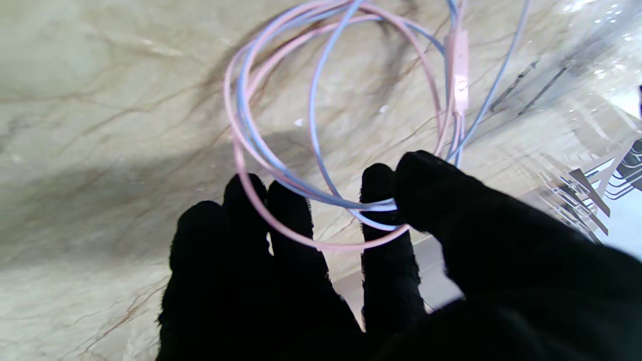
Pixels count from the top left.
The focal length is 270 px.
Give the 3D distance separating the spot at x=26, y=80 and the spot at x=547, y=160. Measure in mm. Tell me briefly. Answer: They're about 554 mm apart.
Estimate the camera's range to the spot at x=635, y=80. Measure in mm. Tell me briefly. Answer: The spot at x=635, y=80 sits about 308 mm away.
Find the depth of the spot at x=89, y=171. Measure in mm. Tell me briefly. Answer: Close to 103 mm.
